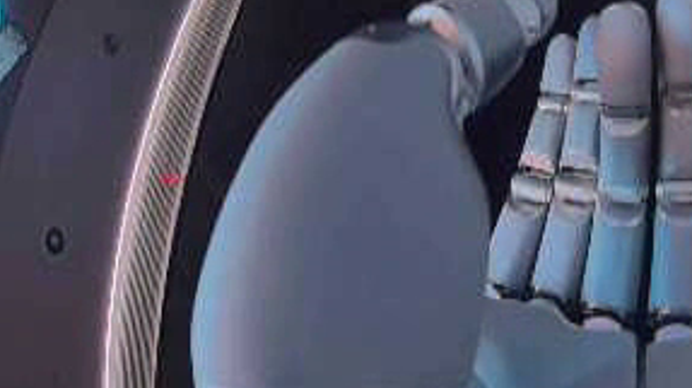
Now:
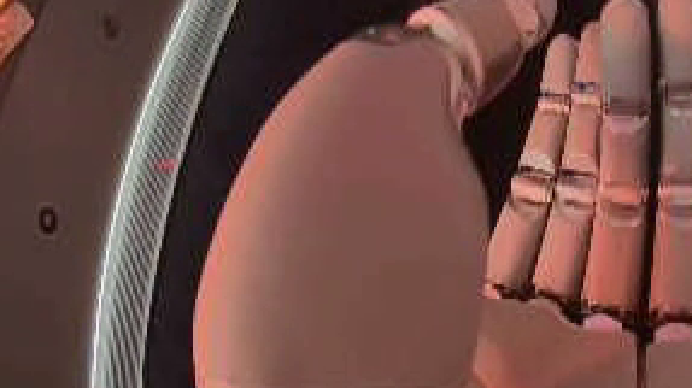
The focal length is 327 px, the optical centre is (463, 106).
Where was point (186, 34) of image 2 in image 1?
[188, 47]
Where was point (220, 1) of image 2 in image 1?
[220, 11]
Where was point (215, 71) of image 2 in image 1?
[218, 82]
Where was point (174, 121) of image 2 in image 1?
[179, 135]
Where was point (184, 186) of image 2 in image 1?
[191, 199]
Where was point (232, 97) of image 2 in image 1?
[235, 107]
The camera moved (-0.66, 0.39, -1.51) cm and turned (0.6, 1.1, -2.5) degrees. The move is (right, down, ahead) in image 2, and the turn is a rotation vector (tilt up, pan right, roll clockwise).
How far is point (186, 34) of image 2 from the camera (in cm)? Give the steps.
Same point in image 1: (188, 47)
Lens distortion: too large to triangulate
Estimated depth ≈ 110.3 cm
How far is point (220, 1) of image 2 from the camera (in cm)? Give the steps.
Same point in image 1: (220, 11)
Lens distortion: too large to triangulate
Estimated depth ≈ 123.5 cm
